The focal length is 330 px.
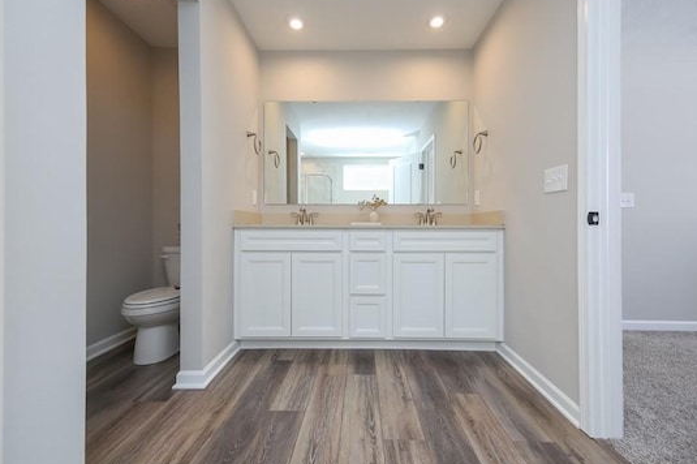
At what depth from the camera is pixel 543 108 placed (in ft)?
5.30

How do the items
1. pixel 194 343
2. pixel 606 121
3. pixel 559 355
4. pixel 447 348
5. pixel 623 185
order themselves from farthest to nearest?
pixel 623 185
pixel 447 348
pixel 194 343
pixel 559 355
pixel 606 121

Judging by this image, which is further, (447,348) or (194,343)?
(447,348)

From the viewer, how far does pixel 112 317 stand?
95.4 inches

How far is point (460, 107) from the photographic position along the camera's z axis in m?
2.76

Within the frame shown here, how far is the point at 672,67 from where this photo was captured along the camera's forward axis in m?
2.59

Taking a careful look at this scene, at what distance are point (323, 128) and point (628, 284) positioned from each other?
2915 millimetres

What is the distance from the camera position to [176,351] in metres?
2.27

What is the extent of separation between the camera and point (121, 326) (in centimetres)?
250

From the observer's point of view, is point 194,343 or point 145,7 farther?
point 145,7

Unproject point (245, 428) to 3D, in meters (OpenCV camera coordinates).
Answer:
(-0.43, 0.83, 1.42)

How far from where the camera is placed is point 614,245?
1.28 meters

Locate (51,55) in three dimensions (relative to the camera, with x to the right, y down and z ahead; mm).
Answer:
(-808, -483, 918)

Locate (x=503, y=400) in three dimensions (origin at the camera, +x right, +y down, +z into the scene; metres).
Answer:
(0.77, 0.83, 1.61)

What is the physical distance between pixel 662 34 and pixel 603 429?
2924 millimetres

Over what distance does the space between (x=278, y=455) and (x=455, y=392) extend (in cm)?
93

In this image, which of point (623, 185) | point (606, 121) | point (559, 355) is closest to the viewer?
point (606, 121)

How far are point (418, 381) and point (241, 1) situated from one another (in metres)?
2.62

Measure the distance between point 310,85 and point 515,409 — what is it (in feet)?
8.79

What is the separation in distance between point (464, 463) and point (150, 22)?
3355 millimetres

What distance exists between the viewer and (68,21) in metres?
0.97

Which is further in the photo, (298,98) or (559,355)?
(298,98)

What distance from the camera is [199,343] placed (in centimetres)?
181
